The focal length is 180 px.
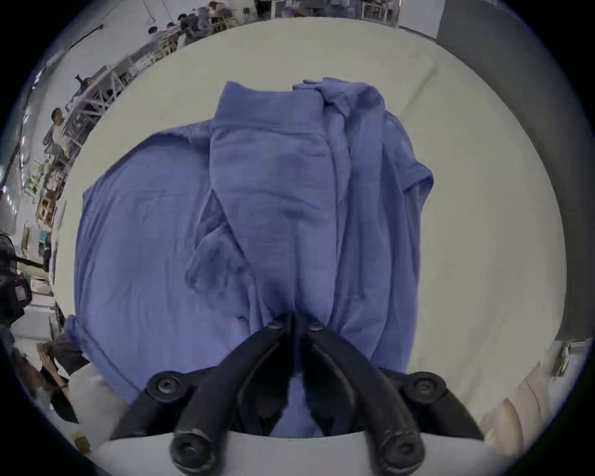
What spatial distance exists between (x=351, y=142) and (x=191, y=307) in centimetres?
18.5

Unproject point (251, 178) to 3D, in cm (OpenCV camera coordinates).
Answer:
(-3.1, -4.0, 11.2)

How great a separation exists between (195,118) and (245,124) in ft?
0.47

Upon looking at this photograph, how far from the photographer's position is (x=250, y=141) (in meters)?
0.11

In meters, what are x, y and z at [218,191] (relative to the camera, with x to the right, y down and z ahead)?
(-0.056, -0.033, 0.114)

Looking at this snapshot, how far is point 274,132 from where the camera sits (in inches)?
4.49

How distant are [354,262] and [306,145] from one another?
0.09 meters

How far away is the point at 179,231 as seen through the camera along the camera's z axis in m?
0.13

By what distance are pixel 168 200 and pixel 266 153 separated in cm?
9.9

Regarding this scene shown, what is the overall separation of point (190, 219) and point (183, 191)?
27 mm

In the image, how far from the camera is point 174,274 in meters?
0.12

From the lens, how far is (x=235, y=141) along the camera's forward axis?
0.372 ft

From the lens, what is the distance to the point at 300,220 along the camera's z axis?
10.9 cm

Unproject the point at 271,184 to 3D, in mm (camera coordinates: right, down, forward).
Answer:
(-17, -35, 111)

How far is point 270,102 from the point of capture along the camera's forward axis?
4.39 inches

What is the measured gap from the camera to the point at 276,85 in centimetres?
17.9

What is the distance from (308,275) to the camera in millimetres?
107
